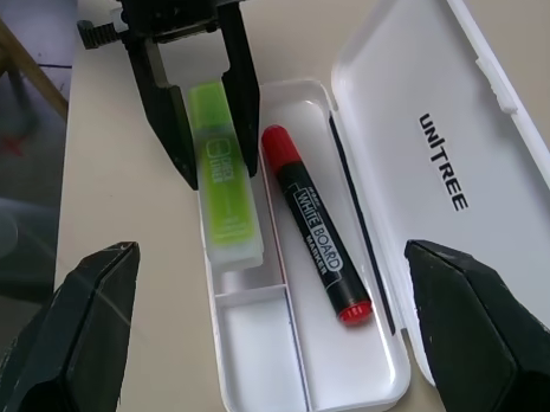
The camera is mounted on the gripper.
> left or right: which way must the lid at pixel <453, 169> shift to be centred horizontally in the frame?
Left.
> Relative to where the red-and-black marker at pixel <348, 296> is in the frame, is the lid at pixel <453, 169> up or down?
Up.
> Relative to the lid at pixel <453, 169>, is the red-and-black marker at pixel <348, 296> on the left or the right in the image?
Left.
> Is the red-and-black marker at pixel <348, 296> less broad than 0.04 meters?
Yep.
